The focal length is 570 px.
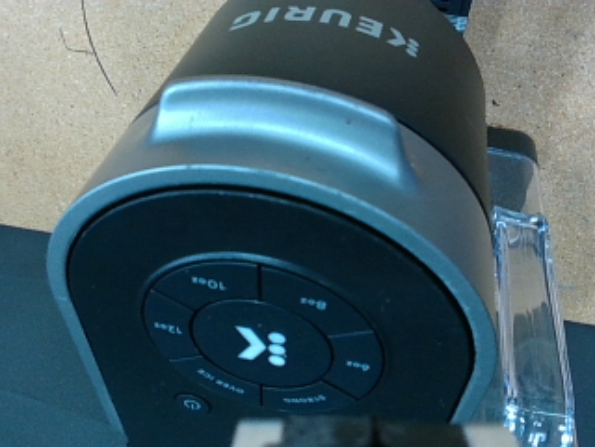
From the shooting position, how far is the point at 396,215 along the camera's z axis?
11.5cm

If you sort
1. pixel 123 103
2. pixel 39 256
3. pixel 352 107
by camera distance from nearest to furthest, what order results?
pixel 352 107 < pixel 123 103 < pixel 39 256

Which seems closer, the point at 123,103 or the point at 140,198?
the point at 140,198

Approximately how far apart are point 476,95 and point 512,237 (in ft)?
0.429

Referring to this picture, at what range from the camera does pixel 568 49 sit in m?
0.388

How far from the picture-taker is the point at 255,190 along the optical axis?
4.56 inches

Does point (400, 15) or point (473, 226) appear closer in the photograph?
point (473, 226)

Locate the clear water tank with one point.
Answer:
(528, 317)

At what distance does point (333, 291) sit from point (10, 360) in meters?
0.485

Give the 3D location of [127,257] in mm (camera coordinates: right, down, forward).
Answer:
(-43, 9, 138)

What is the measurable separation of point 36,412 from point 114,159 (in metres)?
0.434

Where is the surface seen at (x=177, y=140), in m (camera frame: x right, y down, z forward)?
(-0.027, -0.017, 0.119)

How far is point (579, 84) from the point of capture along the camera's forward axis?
404 millimetres

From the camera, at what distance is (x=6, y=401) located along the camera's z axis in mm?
487

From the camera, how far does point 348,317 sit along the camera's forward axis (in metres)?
0.136

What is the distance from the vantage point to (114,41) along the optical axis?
0.458 metres

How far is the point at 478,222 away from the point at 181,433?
0.130 metres

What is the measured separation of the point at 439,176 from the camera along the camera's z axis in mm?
133

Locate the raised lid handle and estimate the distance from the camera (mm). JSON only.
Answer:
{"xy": [279, 131], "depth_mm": 115}
